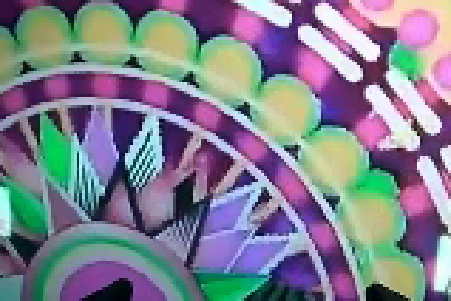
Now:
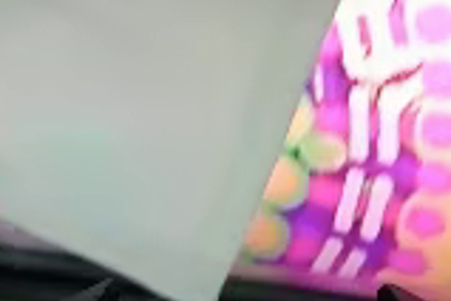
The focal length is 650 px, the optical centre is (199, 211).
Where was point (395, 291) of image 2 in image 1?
on the gripper
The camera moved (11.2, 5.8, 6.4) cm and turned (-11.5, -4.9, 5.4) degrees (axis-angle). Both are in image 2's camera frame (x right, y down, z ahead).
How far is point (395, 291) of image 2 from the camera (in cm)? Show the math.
Match in image 1: it moves with the camera, so can't triangulate
Depth by eye ≈ 15.6 cm
